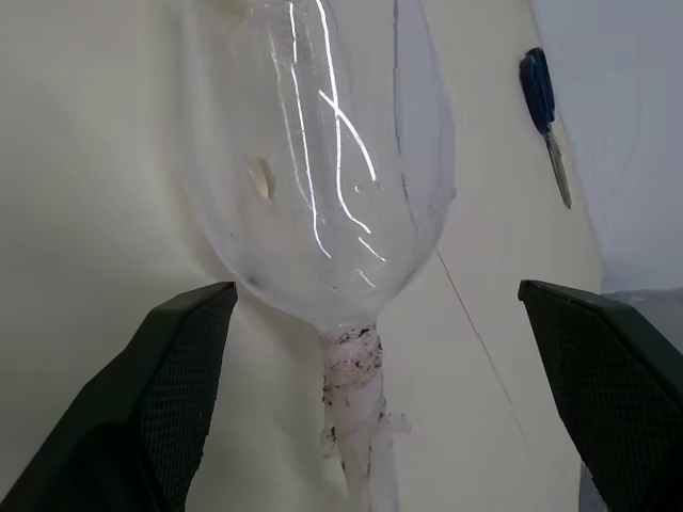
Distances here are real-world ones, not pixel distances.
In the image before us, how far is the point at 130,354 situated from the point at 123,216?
0.159ft

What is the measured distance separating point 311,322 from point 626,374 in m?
0.072

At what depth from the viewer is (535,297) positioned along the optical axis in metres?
0.097

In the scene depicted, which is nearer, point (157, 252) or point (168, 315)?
point (168, 315)

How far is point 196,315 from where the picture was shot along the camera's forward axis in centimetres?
7.6

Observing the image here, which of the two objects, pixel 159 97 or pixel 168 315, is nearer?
pixel 168 315

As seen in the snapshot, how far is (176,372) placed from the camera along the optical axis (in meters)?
0.067

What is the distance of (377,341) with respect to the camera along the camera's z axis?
0.392 ft

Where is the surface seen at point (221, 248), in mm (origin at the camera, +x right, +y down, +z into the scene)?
(-29, -1, 109)

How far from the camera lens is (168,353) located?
0.065 m

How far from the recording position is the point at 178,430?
6.8 cm

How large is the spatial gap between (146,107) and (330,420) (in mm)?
98

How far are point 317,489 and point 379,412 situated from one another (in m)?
0.035

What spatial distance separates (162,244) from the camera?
10.9cm

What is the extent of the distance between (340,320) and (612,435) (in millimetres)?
62

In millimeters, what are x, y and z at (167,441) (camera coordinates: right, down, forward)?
(-25, 29, 64)

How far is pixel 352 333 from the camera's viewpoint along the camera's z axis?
10.9 centimetres

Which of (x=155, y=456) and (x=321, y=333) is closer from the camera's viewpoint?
(x=155, y=456)

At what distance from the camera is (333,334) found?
0.109m

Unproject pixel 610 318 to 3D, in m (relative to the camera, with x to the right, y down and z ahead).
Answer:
(0.047, 0.011, 0.070)

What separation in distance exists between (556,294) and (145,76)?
114mm
